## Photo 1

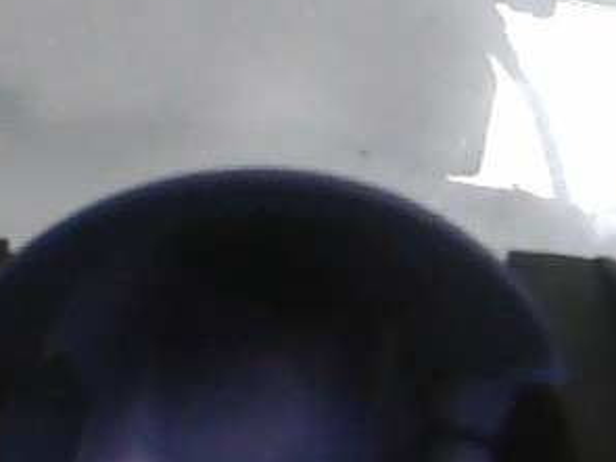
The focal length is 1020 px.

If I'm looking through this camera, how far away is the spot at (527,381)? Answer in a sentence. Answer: In this image, the depth of the spot at (527,381) is roughly 9.7 centimetres.
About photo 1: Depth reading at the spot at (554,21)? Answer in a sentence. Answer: The estimated depth of the spot at (554,21) from the camera is 14.4 centimetres.
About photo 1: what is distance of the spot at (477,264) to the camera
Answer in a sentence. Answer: The estimated depth of the spot at (477,264) from the camera is 9.3 centimetres.
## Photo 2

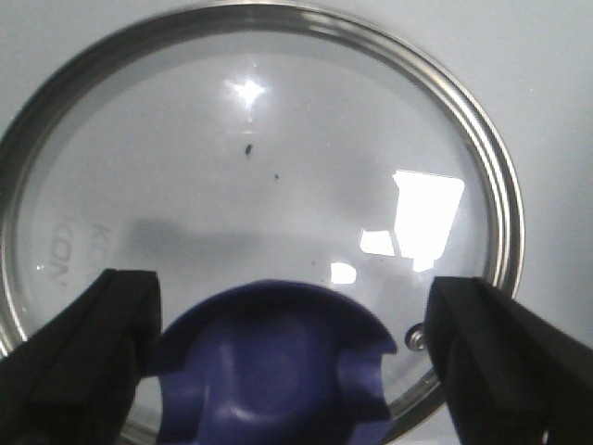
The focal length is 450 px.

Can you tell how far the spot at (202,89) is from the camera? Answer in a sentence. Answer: The distance between the lens and the spot at (202,89) is 13.8 centimetres.
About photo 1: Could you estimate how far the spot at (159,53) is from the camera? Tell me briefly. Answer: The spot at (159,53) is at a depth of 14.1 centimetres.
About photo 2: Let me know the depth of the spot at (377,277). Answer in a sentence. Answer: The distance between the lens and the spot at (377,277) is 16.7 centimetres.
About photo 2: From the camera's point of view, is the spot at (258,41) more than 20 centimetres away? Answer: No
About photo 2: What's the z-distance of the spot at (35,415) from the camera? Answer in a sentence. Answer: The estimated depth of the spot at (35,415) from the camera is 6.7 centimetres.
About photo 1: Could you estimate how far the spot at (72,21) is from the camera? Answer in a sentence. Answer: The distance between the lens and the spot at (72,21) is 13.8 centimetres.
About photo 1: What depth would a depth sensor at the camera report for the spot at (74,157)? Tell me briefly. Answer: The depth at the spot at (74,157) is 14.8 centimetres.
